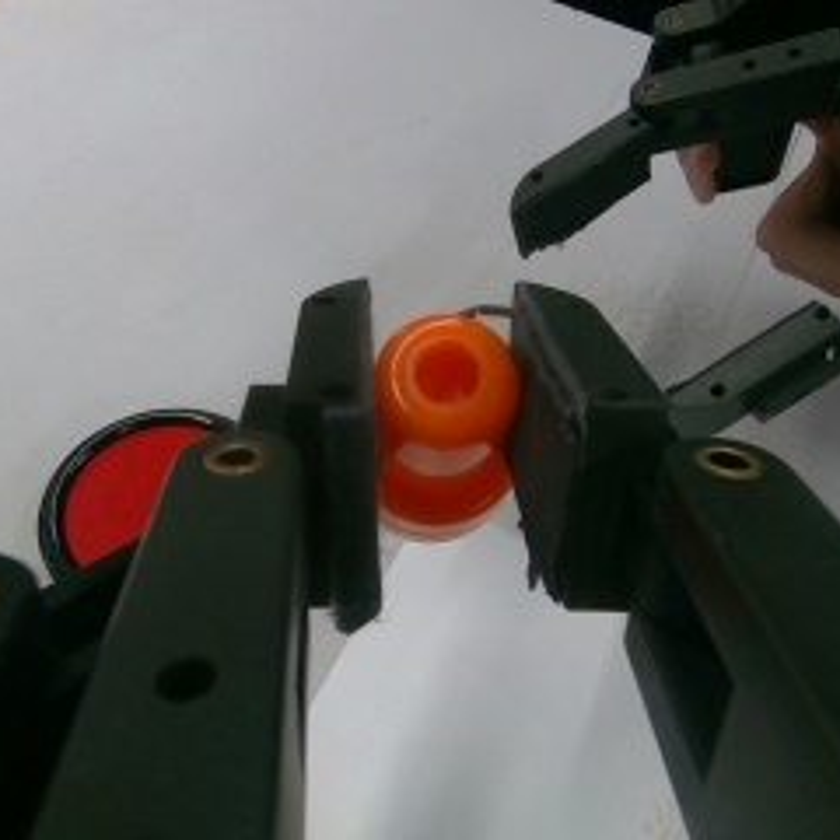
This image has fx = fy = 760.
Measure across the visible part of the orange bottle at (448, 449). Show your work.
Real size: about 3.4 cm
Endpoints: (448, 313), (448, 537)
Apparent size = 537 - 313 = 224 px
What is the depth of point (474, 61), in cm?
40.0
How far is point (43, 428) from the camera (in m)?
0.237
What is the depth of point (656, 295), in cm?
30.7
